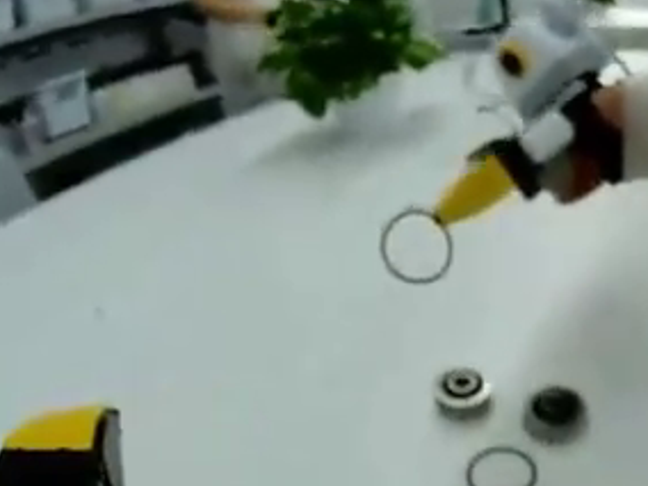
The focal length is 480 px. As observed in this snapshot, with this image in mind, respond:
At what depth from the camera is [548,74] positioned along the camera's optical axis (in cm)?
28.9

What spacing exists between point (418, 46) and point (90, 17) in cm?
175.1

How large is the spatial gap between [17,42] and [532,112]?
2.257 m

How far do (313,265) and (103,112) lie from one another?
2.185m

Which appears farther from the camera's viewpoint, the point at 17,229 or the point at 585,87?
the point at 17,229

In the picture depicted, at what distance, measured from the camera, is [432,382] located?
35.8 cm

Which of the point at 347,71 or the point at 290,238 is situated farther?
the point at 347,71

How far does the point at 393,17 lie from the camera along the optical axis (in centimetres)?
83.8

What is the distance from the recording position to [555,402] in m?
0.285

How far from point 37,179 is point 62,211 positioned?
70.29 inches

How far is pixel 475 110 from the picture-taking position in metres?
1.028

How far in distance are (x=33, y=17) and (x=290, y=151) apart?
1.623 m

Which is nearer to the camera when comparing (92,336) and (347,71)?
(92,336)

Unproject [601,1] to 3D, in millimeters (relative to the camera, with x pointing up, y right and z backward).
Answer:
(2018, 2322, -3241)

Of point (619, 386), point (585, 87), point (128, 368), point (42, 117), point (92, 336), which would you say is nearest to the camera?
point (585, 87)

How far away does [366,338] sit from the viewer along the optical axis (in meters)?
0.422

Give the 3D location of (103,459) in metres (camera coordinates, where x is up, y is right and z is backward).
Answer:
(-0.046, -0.047, -0.088)

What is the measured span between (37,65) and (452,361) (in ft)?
8.853

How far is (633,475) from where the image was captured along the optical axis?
23.3cm

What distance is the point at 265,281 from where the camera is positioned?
54.2 centimetres

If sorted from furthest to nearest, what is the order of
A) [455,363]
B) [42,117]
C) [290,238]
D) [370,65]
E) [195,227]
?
[42,117]
[370,65]
[195,227]
[290,238]
[455,363]

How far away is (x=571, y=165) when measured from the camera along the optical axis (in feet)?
0.975

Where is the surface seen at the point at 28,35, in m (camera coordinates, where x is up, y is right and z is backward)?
(0.824, -1.302, -1.663)
